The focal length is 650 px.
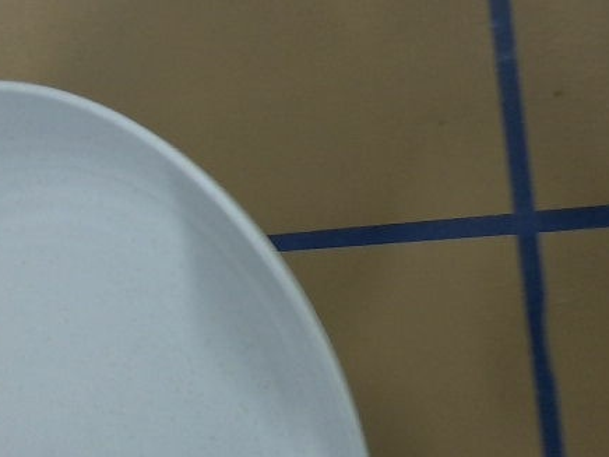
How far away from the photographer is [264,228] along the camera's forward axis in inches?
14.24

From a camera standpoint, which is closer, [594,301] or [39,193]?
[39,193]

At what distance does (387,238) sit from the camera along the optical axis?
0.33 m

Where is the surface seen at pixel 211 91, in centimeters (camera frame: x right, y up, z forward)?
(-5.3, 7.9, 37.0)

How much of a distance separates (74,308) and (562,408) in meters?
0.23

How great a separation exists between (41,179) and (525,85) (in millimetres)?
216

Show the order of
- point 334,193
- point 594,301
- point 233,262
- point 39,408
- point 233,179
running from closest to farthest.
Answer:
point 233,262
point 39,408
point 594,301
point 334,193
point 233,179

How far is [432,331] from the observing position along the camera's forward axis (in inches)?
12.73

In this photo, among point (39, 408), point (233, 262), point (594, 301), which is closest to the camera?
point (233, 262)

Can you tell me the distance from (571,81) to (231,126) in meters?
0.18

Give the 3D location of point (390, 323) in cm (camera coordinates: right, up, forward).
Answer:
(4.4, -4.9, 33.2)

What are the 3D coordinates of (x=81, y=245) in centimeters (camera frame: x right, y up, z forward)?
(-6.2, -0.5, 18.2)

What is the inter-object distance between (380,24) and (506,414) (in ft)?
0.66

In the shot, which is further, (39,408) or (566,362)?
(566,362)

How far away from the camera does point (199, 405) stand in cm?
17.6

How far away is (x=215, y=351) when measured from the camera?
6.81 inches

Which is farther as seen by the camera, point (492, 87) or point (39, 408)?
point (492, 87)

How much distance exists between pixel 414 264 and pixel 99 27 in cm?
24.6

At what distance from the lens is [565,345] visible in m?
0.30

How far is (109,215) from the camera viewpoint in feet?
0.58

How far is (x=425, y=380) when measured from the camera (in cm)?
32.7

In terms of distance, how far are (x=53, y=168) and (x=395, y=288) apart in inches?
7.72

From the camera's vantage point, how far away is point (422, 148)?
0.32 m
